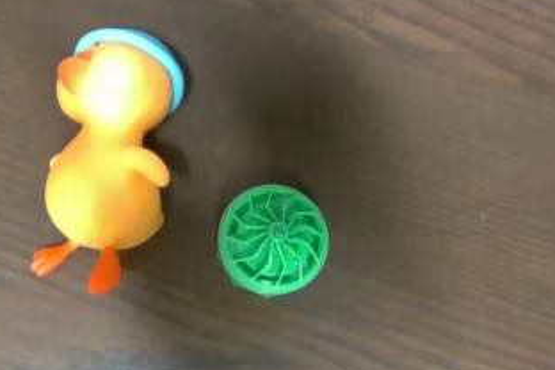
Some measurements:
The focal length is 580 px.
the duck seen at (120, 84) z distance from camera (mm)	255
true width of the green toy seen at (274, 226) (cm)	5.1
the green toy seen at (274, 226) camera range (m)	0.265
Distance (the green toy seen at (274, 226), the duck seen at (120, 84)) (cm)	9.4
